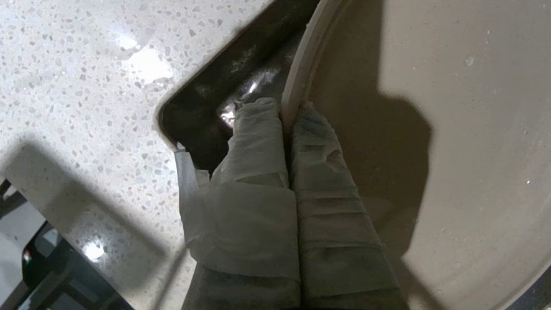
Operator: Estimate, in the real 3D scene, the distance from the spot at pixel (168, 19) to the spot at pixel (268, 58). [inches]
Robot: About 2.8 in
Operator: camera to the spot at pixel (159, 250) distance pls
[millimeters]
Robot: About 268 mm
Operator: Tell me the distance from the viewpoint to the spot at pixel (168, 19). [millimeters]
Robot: About 253 mm
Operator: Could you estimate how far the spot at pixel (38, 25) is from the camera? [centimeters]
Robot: About 24.8 cm
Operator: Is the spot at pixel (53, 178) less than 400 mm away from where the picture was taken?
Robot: Yes
